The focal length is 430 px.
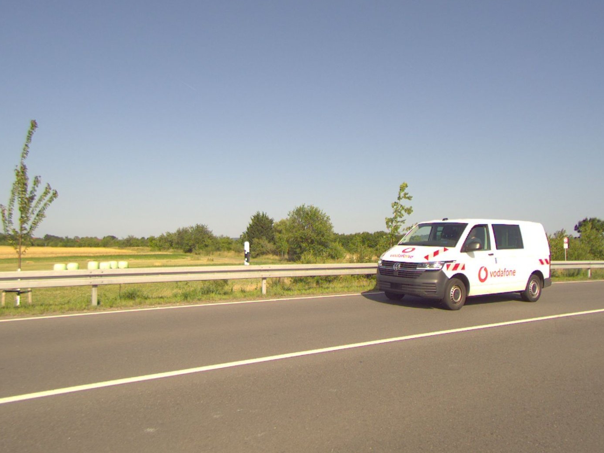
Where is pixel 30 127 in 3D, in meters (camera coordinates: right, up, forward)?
(-7.46, 2.62, 11.36)

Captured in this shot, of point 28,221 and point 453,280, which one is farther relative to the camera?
point 28,221

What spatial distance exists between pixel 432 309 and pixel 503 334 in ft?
6.87

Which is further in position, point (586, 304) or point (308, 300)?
point (586, 304)

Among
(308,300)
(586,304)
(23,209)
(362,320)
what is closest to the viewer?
(362,320)

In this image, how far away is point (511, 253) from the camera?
10.6 metres

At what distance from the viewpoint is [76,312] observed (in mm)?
7421

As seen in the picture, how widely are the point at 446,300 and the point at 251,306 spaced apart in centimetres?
459

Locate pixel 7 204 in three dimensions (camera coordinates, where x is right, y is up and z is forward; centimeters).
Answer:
(-812, 59, 1131)

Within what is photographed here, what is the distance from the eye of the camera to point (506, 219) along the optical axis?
10754 millimetres

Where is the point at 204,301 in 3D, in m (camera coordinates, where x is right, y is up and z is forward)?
(-2.09, -1.54, 9.05)

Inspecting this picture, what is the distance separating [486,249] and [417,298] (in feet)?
6.08

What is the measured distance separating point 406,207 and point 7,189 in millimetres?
15545

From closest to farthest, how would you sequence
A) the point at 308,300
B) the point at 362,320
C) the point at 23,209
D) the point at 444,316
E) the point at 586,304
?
the point at 362,320 → the point at 444,316 → the point at 308,300 → the point at 586,304 → the point at 23,209

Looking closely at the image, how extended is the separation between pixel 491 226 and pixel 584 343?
473 cm

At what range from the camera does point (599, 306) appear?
33.5 feet

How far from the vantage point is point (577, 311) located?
9.19 metres

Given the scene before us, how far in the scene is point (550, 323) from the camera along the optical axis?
7.92 meters

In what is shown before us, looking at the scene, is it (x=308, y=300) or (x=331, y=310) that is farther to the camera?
(x=308, y=300)

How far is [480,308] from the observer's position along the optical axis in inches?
368

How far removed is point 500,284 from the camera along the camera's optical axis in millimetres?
10342

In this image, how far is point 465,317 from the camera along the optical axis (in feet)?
27.0

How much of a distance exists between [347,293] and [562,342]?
5073mm
